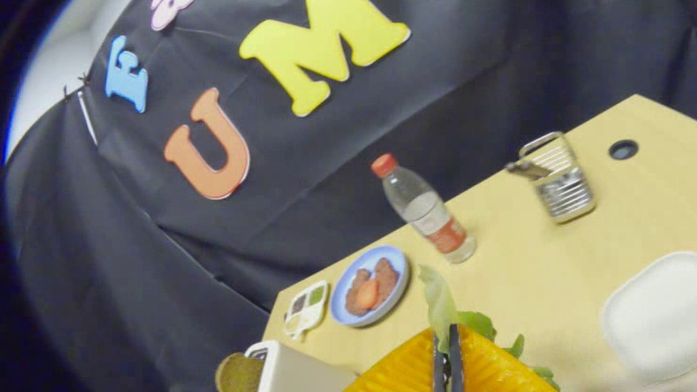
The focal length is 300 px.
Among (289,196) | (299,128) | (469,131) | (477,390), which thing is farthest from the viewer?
(289,196)

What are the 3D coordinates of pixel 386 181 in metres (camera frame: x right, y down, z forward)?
(0.053, -0.022, 0.421)

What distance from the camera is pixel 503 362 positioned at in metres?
0.089

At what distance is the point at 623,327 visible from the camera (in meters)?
0.179

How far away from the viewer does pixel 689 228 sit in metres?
0.176

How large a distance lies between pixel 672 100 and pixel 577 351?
81.7 centimetres

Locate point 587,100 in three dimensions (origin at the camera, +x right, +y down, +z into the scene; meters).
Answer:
(0.562, -0.282, 0.539)

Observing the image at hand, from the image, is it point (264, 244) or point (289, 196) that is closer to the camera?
point (289, 196)

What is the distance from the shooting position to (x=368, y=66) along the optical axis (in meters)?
0.648

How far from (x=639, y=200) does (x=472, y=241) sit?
0.274 m

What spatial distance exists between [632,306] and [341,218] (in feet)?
2.417

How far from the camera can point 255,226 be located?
0.928 m

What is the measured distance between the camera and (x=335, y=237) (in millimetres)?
893

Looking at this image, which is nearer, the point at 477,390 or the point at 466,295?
the point at 477,390

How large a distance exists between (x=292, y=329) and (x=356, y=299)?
23.0cm

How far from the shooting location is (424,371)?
9.4 cm

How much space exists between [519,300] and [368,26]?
0.686 metres

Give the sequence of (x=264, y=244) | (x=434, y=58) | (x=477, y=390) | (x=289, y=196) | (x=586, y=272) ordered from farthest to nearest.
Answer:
1. (x=264, y=244)
2. (x=289, y=196)
3. (x=434, y=58)
4. (x=586, y=272)
5. (x=477, y=390)

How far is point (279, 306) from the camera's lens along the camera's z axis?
0.850 m

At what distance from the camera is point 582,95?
53.8cm

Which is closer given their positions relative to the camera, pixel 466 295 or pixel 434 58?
pixel 466 295

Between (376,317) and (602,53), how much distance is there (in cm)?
83.3

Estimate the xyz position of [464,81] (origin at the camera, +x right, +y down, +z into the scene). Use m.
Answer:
(0.244, -0.300, 0.606)
